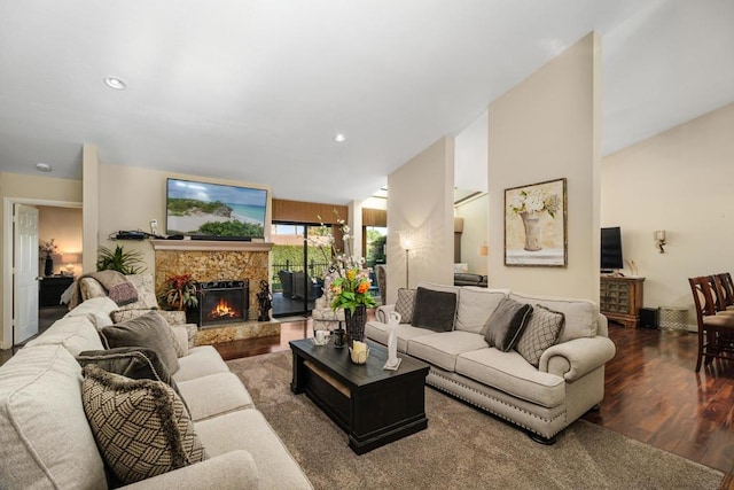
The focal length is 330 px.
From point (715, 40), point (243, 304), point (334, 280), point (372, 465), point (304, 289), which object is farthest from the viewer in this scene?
point (304, 289)

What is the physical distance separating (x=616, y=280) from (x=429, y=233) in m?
3.59

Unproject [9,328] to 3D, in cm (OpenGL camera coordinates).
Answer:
(-474, -111, -442)

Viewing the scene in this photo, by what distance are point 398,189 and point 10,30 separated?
15.6ft

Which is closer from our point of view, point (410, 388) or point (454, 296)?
point (410, 388)

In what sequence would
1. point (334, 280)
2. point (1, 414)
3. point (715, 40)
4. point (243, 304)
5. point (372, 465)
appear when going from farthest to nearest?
1. point (243, 304)
2. point (715, 40)
3. point (334, 280)
4. point (372, 465)
5. point (1, 414)

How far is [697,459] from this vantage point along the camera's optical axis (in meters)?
2.10

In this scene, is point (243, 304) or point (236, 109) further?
point (243, 304)

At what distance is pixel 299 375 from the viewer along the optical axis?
303 cm

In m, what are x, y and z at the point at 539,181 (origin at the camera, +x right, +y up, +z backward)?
(2.05, 0.75, -3.95)

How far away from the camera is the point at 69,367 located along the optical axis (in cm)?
122

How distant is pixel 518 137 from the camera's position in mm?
4168

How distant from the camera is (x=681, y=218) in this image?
5.43 metres

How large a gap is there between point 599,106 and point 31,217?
759 cm

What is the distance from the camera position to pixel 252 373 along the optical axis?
11.6ft

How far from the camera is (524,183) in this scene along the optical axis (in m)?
4.11

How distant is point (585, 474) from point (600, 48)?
12.6ft

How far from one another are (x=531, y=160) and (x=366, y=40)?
2.37 metres

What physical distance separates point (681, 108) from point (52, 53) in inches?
301

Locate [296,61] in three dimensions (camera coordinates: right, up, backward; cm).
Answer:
(-69, 181, -328)

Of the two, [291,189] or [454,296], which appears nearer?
[454,296]

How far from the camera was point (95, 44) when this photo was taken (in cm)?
271

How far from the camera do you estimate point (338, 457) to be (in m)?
2.12
